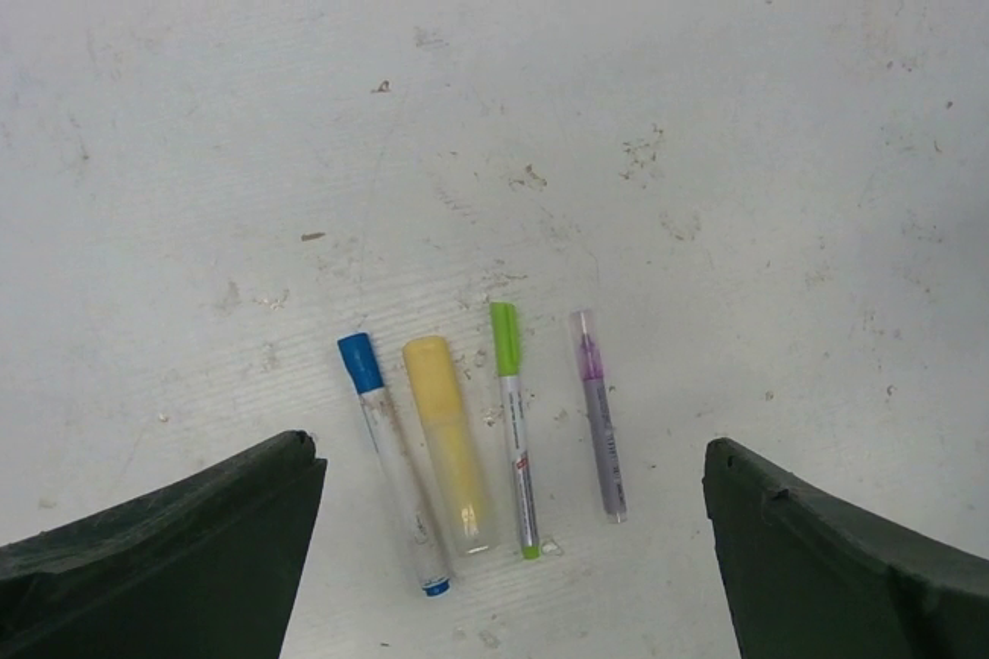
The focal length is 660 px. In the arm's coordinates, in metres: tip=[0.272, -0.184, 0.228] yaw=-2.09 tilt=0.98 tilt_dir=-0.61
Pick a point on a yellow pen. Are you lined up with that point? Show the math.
Yellow pen: at (429, 363)
Spot straight below the gripper: (472, 436)
Error right in the image ≈ -0.023 m
Error up in the image ≈ 0.039 m
Image right, in the arm's axes = (cos(yaw), sin(yaw)) = (cos(-2.09), sin(-2.09)) = (-0.496, -0.868)
Image up, in the arm's axes = (-sin(yaw), cos(yaw)) = (0.868, -0.496)
Move = error right × image right + error up × image up = -0.023 × (-0.496, -0.868) + 0.039 × (0.868, -0.496) = (0.045, 0.001) m
Target = tip + move = (0.272, -0.184) + (0.045, 0.001) = (0.317, -0.183) m
Distance to move = √(0.045² + 0.001²) = 0.045 m
Lined up (within 0.02 m)? 0.045 ≥ 0.02, so no
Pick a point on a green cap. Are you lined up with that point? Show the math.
Green cap: at (500, 310)
Spot straight below the gripper: (472, 436)
Error right in the image ≈ 0.015 m
Error up in the image ≈ 0.069 m
Image right, in the arm's axes = (cos(yaw), sin(yaw)) = (cos(-2.09), sin(-2.09)) = (-0.496, -0.868)
Image up, in the arm's axes = (-sin(yaw), cos(yaw)) = (0.868, -0.496)
Move = error right × image right + error up × image up = 0.015 × (-0.496, -0.868) + 0.069 × (0.868, -0.496) = (0.052, -0.047) m
Target = tip + move = (0.272, -0.184) + (0.052, -0.047) = (0.324, -0.231) m
Distance to move = √(0.052² + (-0.047)²) = 0.070 m
Lined up (within 0.02 m)? 0.070 ≥ 0.02, so no
